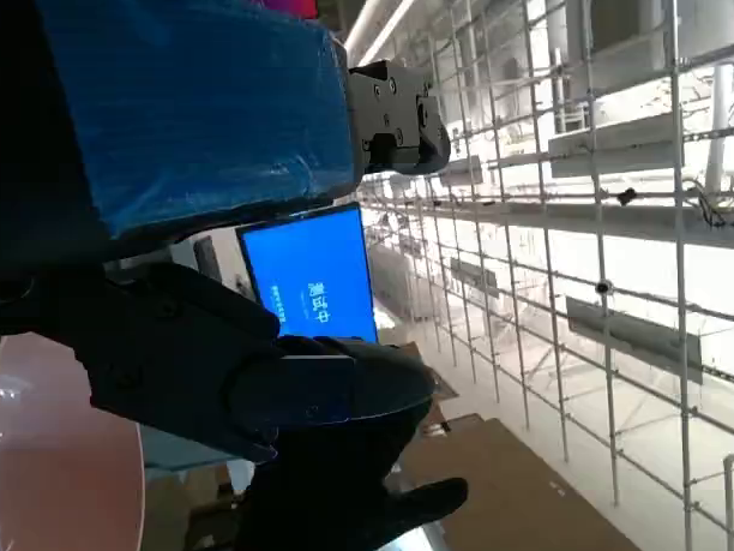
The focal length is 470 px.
As the crow flies, the surface at (728, 160) to the surface at (539, 256) is 4.9 ft.
The depth offset of the surface at (542, 137) relative to the surface at (631, 204) is 2.1 ft.
The distance from the camera to the surface at (648, 425) is 9.2 ft.
The estimated distance from the surface at (569, 15) to the surface at (648, 425) is 8.2 ft.
The surface at (539, 256) is at a depth of 11.5 ft.
The z-distance from the camera to the surface at (569, 15) is 9.1 ft.
